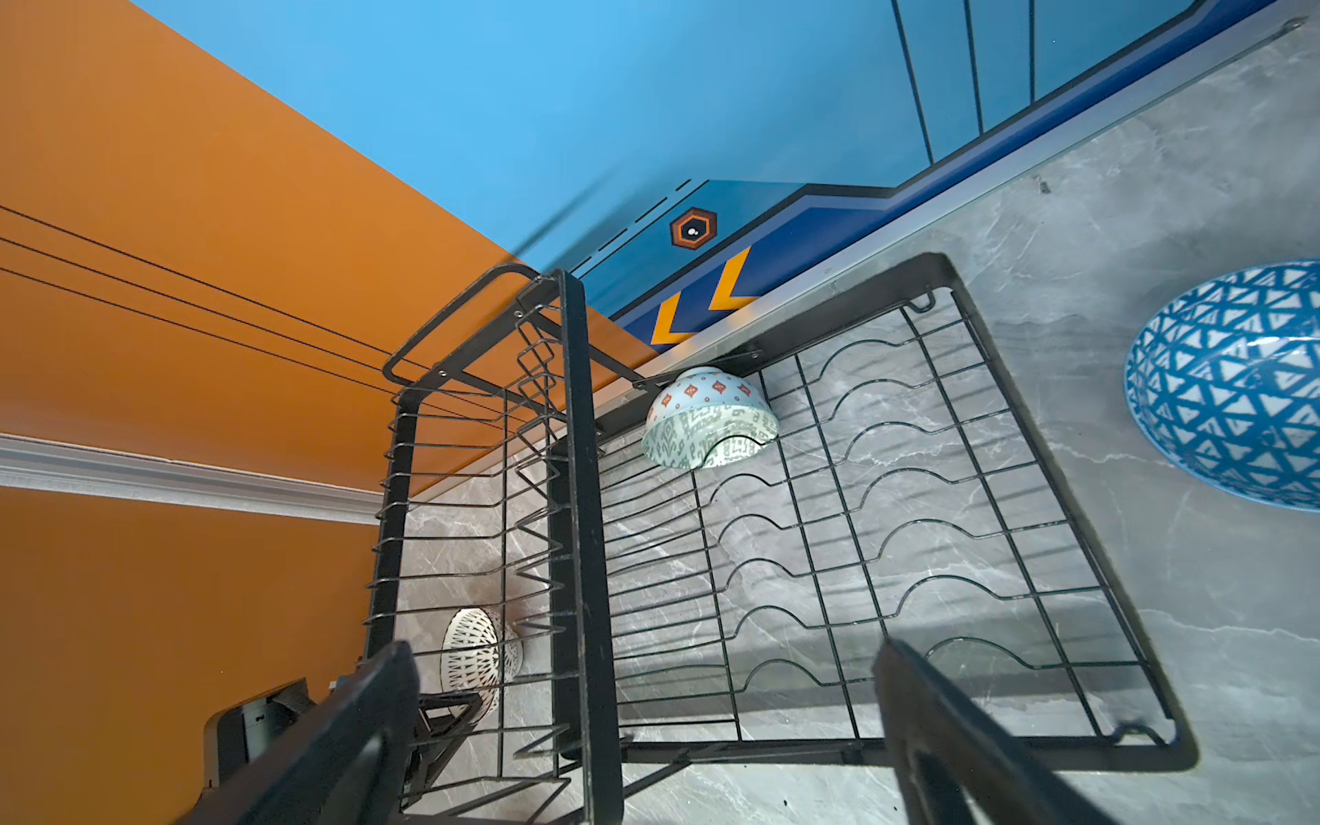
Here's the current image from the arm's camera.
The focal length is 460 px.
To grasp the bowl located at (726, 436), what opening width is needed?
About 104 mm.

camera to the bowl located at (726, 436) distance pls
I'd say 422 mm.

